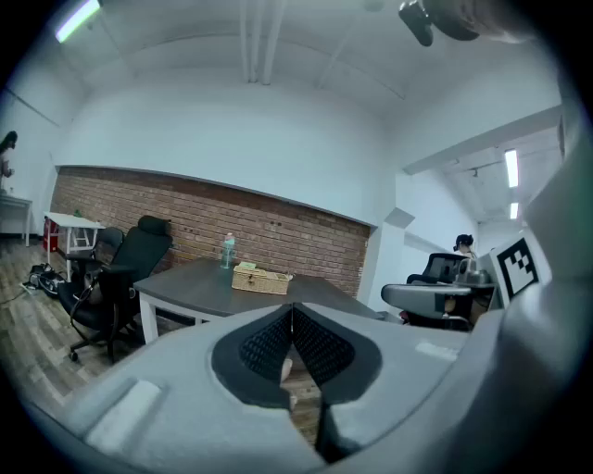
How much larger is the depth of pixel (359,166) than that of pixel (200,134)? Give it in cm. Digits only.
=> 42
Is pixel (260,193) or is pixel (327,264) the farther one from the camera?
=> pixel (327,264)
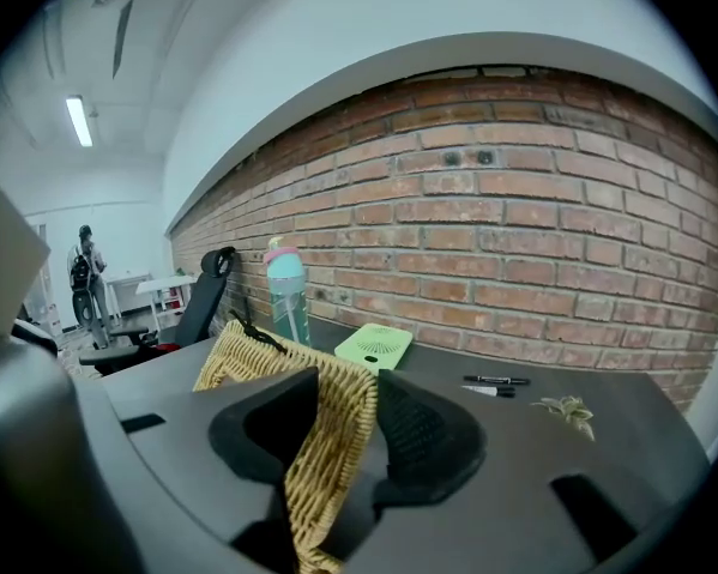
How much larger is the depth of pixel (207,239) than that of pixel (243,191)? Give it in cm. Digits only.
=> 38
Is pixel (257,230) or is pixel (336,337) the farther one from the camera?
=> pixel (257,230)
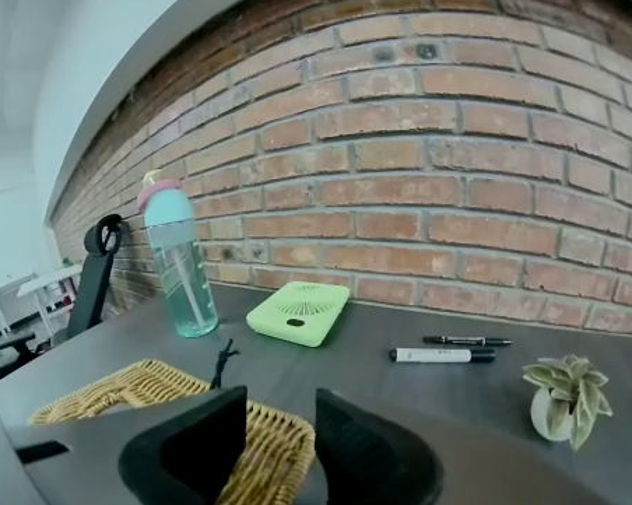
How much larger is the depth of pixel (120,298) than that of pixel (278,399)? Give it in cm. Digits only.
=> 76
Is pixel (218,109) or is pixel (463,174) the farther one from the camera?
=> pixel (218,109)
